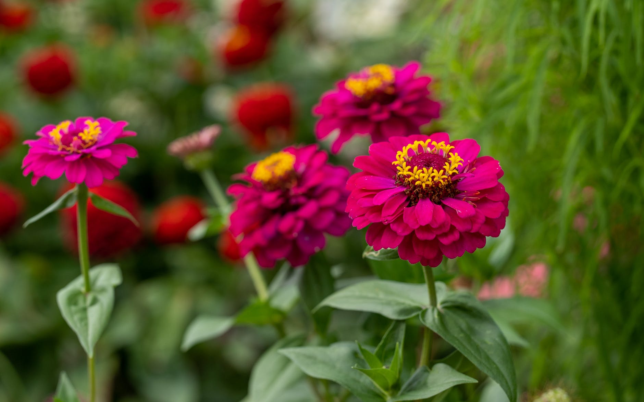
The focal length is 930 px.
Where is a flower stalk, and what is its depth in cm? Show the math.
Location: (226, 211)
Edge pixels: (206, 168), (267, 299)
Apparent span = √((267 − 206)² + (299 − 168)²) = 145 px
True span ≈ 7.6 cm
Distance from the camera = focal length × true span / apparent span = 930 × 7.6 / 145 = 48.7 cm
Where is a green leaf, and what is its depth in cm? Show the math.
Location: (383, 298)
Edge pixels: (316, 307), (445, 290)
Apparent span = √((445 − 316)² + (307 − 290)²) = 130 px
True span ≈ 5.5 cm
Distance from the camera = focal length × true span / apparent span = 930 × 5.5 / 130 = 39.3 cm
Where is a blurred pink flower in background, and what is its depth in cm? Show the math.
Location: (376, 104)
Edge pixels: (316, 125), (429, 91)
Apparent span = √((429 − 316)² + (125 − 91)²) = 118 px
True span ≈ 5.4 cm
Distance from the camera = focal length × true span / apparent span = 930 × 5.4 / 118 = 42.6 cm
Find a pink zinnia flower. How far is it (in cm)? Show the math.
Location: (428, 197)
Edge pixels: (348, 187), (506, 203)
Apparent span = √((506 − 348)² + (203 − 187)²) = 159 px
True span ≈ 6.0 cm
Distance from the camera = focal length × true span / apparent span = 930 × 6.0 / 159 = 35.1 cm
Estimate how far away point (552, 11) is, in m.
0.480
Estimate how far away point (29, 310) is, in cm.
71.0
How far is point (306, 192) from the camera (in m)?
0.417
